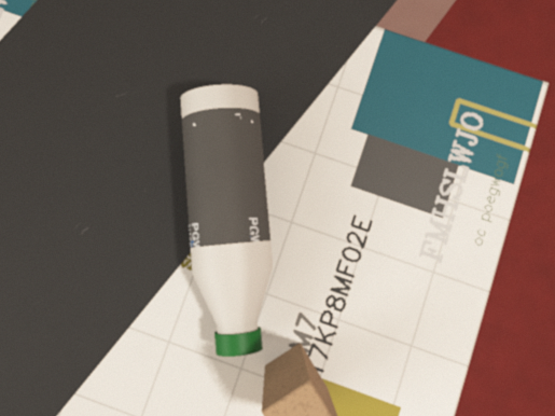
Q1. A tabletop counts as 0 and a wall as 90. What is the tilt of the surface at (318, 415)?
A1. 0°

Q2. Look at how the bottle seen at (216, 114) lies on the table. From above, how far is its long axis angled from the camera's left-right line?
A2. 85°

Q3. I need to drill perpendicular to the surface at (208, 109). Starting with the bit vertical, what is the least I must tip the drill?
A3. 12°

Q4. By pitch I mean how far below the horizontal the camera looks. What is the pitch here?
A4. 86°

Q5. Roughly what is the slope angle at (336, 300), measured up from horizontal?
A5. 0°

